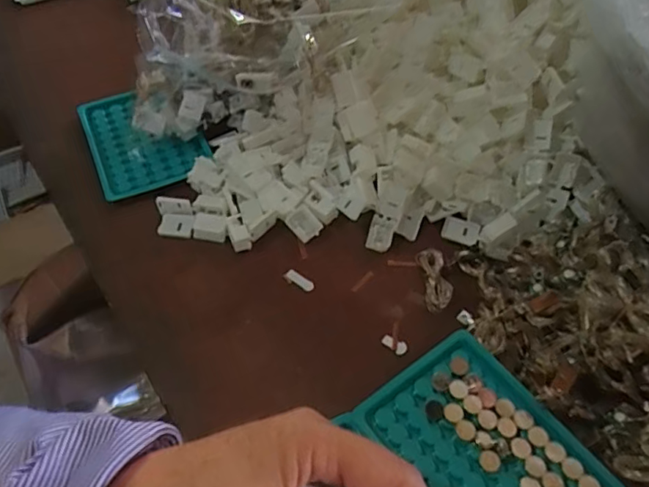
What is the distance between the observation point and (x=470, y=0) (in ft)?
1.541

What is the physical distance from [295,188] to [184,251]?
101 millimetres

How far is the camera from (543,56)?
0.422 meters

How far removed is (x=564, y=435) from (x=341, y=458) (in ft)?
0.532

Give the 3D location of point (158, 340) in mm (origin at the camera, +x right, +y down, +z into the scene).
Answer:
(-119, 69, 380)

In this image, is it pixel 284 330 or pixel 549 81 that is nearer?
pixel 284 330

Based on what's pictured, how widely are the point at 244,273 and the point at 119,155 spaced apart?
172 millimetres

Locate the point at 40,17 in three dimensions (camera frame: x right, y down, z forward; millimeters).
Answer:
(-353, -281, 663)

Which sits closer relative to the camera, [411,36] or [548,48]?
[548,48]

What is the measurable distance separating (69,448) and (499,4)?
16.86 inches

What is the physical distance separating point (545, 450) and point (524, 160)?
0.227 meters

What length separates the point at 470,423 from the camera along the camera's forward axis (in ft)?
1.021

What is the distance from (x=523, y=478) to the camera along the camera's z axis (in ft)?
0.966

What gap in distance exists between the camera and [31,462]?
0.713 feet

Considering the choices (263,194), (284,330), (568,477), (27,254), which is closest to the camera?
(568,477)

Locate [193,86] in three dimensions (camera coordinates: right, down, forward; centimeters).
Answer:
(-11.4, -13.7, 46.5)

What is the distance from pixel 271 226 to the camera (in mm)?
429

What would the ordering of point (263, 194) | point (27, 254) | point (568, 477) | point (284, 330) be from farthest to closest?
point (27, 254) → point (263, 194) → point (284, 330) → point (568, 477)

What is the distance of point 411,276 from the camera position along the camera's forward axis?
40.3 centimetres

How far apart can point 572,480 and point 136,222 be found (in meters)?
0.349

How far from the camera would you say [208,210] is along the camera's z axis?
428 millimetres

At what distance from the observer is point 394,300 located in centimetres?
39.1

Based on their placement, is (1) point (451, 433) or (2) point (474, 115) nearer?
(1) point (451, 433)
